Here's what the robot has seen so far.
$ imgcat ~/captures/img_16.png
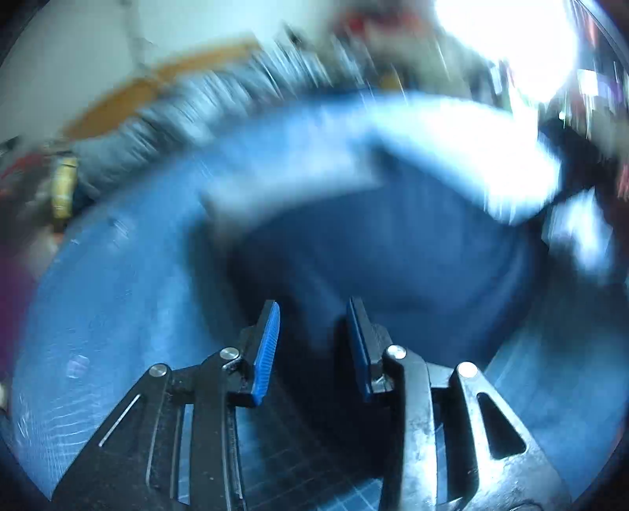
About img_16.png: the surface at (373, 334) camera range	9.7 cm
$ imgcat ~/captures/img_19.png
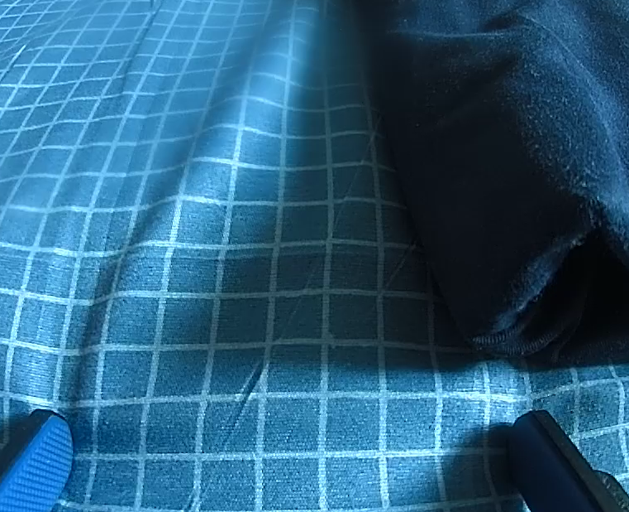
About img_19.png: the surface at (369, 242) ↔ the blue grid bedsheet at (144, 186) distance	5.8 cm
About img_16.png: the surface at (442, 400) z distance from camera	7.0 cm
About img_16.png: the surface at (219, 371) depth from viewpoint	7.4 cm
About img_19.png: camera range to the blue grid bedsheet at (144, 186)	12.5 cm
